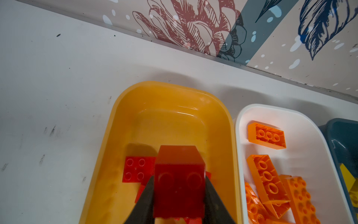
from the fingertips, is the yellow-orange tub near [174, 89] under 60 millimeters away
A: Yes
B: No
B
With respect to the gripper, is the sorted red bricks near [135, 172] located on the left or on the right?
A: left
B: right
A
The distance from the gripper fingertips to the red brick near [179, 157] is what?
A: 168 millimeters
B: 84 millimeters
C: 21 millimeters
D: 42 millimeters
C
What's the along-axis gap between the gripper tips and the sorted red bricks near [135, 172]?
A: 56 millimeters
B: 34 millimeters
A
